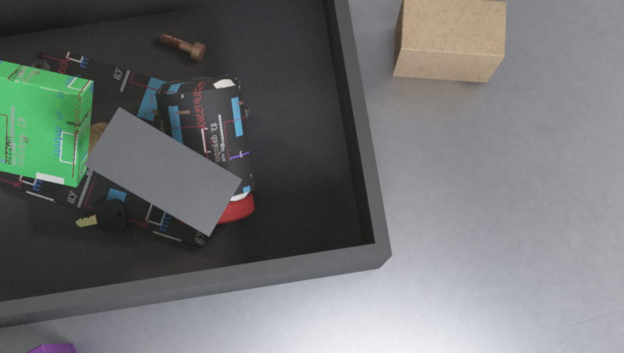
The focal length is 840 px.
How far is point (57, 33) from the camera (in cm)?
73.8
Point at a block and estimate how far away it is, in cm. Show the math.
Position in the image: (162, 171)
Edges: (101, 135), (224, 207)
Apparent size = √((224 − 101)² + (207 − 135)²) = 143 px
True size ≈ 9.6 cm
Distance = focal length × true size / apparent size = 840 × 9.6 / 143 = 56.4 cm
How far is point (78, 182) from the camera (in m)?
0.667
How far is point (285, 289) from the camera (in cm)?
70.0
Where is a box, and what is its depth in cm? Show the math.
Position in the image: (449, 39)
Edges: (395, 35), (505, 42)
Apparent size = √((505 − 395)² + (42 − 35)²) = 110 px
True size ≈ 8.7 cm
Distance = focal length × true size / apparent size = 840 × 8.7 / 110 = 66.4 cm
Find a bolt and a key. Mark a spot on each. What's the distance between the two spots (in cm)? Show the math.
Bolt: at (185, 46), depth ≈ 72.3 cm
Key: at (107, 216), depth ≈ 69.4 cm
Gap across the image ≈ 15.6 cm
Depth gap = 72.3 − 69.4 = 2.9 cm
Total distance = √(gap across the image² + depth gap²) = √(15.6² + 2.9²) = 15.9 cm
